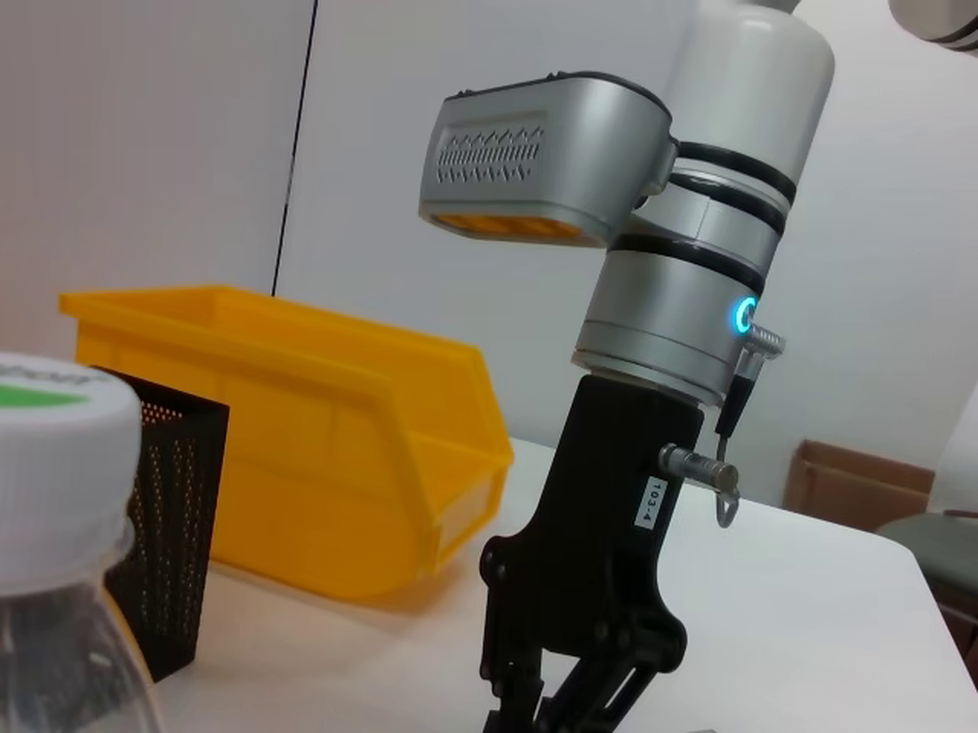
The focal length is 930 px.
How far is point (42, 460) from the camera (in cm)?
9.8
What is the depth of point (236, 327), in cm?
59.1
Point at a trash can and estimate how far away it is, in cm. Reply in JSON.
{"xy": [307, 443], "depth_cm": 45.0}
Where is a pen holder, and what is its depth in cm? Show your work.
Location: (176, 512)
Edges: (164, 677), (168, 388)
Size in the image = √((168 - 164)² + (677 - 388)²) = 289 px
Physical size ≈ 11.5 cm
Distance = focal length × physical size / size in the image = 930 × 11.5 / 289 = 37.0 cm
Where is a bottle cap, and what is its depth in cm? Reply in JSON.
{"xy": [46, 443], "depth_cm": 9.8}
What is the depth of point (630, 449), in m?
0.301
